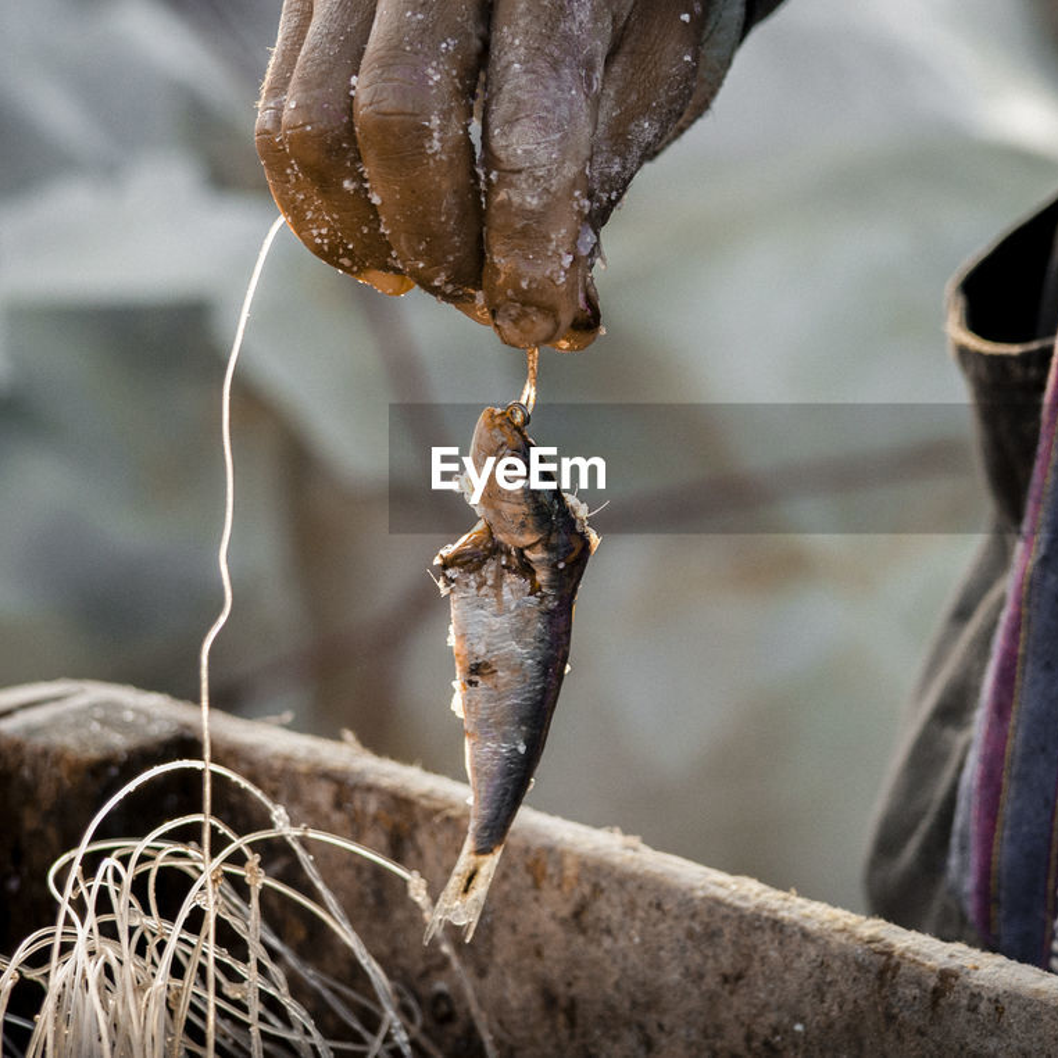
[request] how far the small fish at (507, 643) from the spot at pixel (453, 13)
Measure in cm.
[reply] 12.3 centimeters
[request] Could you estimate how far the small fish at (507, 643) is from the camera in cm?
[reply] 36.4 centimeters
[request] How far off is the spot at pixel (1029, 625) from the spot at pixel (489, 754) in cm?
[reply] 12.1 centimeters
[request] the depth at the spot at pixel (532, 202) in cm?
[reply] 31.3 centimeters
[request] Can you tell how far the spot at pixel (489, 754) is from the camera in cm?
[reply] 35.0 centimeters
